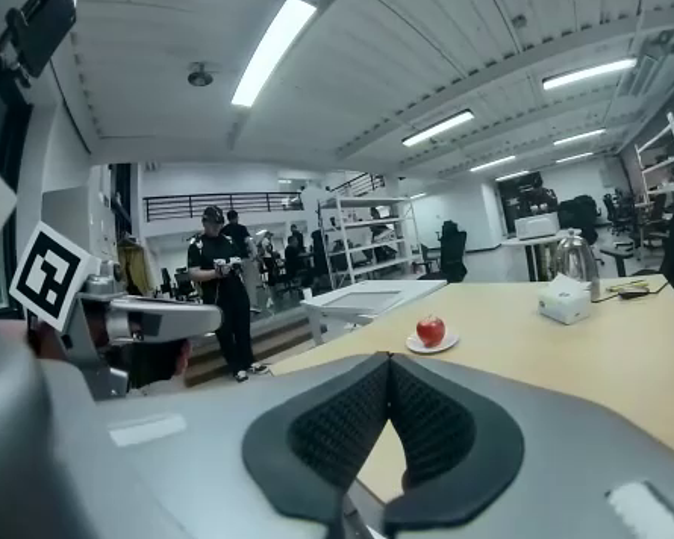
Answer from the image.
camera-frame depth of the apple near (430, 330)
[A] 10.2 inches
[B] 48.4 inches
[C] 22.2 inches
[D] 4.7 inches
C
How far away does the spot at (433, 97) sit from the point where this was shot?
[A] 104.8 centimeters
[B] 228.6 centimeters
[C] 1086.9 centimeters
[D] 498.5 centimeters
B
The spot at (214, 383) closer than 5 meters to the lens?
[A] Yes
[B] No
A
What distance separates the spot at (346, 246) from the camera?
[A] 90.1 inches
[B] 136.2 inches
B
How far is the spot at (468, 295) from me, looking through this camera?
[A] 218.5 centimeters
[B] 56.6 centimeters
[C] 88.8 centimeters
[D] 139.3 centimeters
C
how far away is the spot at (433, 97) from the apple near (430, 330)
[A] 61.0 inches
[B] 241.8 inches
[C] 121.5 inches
C
